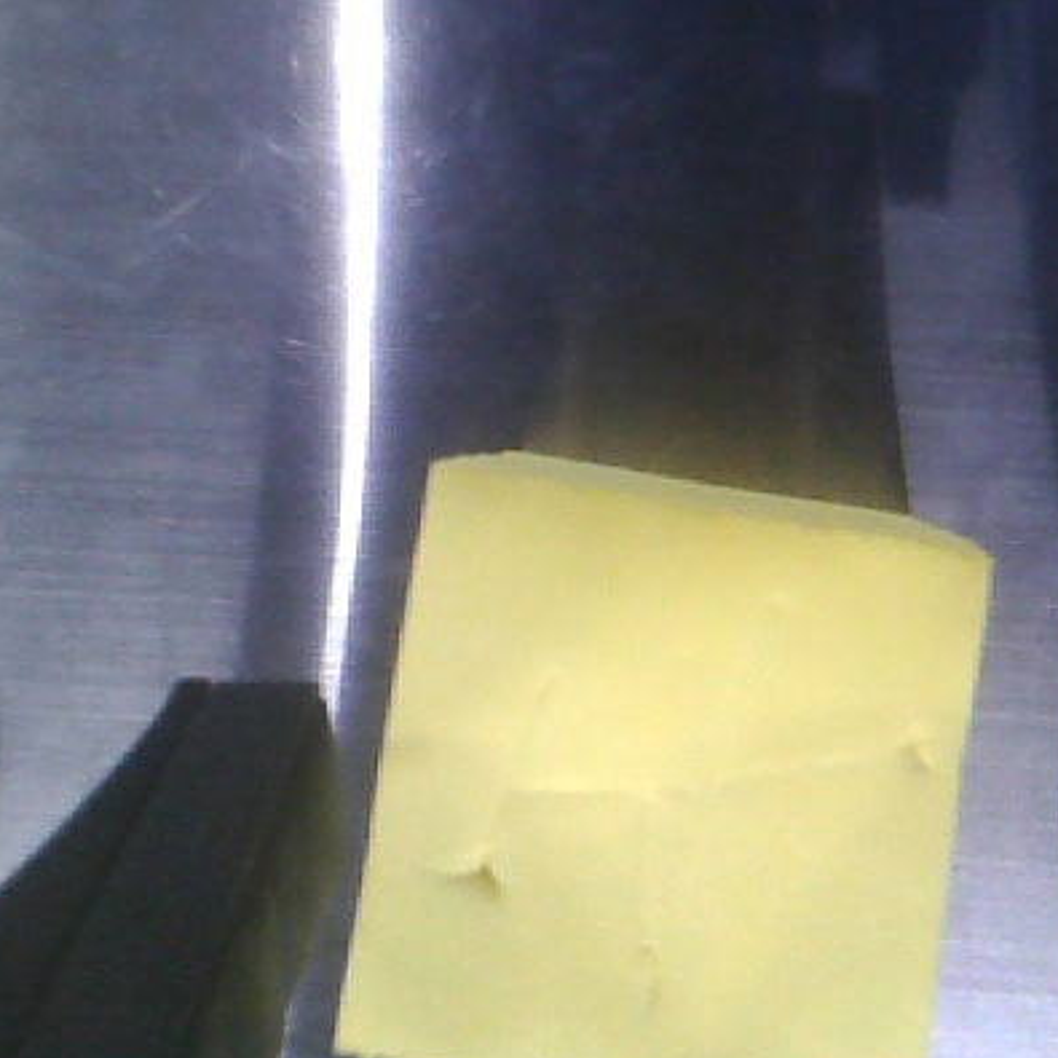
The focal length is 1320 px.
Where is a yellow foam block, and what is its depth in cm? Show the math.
Position in the image: (678, 735)
Endpoints: (383, 747), (952, 840)
Span in pixels = sqrt((952 - 383)^2 + (840 - 747)^2) = 577 px
Real span: about 5.9 cm
Depth = focal length * real span / span in pixels = 1320 * 5.9 / 577 = 13.5 cm
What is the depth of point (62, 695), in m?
0.183
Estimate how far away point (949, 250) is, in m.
0.180
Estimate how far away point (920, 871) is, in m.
0.137
